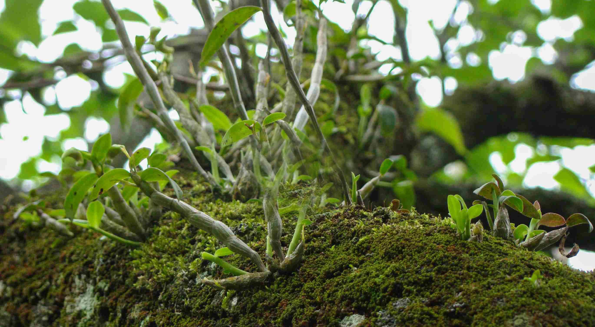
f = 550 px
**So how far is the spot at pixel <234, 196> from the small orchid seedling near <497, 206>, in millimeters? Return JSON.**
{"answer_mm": 195}

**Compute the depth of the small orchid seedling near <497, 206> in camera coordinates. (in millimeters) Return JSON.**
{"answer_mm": 318}

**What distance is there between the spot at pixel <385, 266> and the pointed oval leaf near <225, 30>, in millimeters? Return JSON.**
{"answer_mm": 180}

